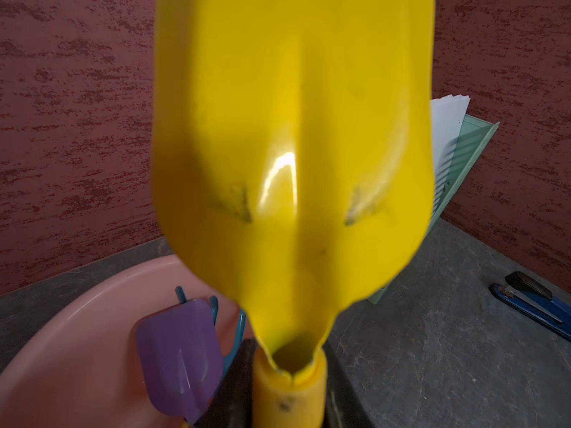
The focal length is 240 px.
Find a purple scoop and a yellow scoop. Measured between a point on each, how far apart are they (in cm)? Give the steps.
Purple scoop: at (182, 356), depth ≈ 22.7 cm
Yellow scoop: at (293, 148), depth ≈ 5.5 cm
Offset across the image ≈ 17.2 cm
Depth offset = 22.7 − 5.5 = 17.2 cm
Straight-line distance = √(offset across the image² + depth offset²) = √(17.2² + 17.2²) = 24.3 cm
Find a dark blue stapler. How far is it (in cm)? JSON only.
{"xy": [544, 311], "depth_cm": 46.8}
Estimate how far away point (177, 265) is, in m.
0.238
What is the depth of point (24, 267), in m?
0.391
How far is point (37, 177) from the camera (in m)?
0.342
